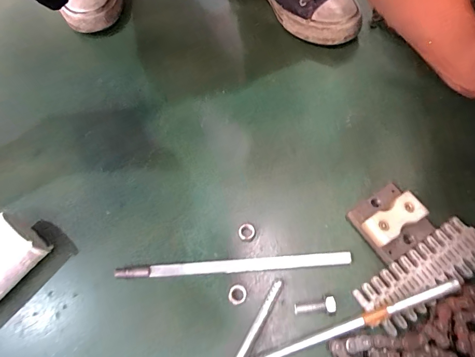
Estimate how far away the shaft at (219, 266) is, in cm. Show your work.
Opposite edges: (114, 275), (352, 258)
Actual size ≈ 25.6 cm
Size in the image = √((352 - 114)² + (275 - 258)²) = 239 px
Focal length ≈ 330 px
Distance = focal length · actual size / size in the image = 330 · 25.6 / 239 = 35.3 cm
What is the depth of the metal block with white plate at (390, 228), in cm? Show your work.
Opposite edges: (365, 240), (418, 199)
Actual size ≈ 7.3 cm
Size in the image = √((418 - 365)² + (240 - 199)²) = 67 px
Distance = focal length · actual size / size in the image = 330 · 7.3 / 67 = 36.0 cm
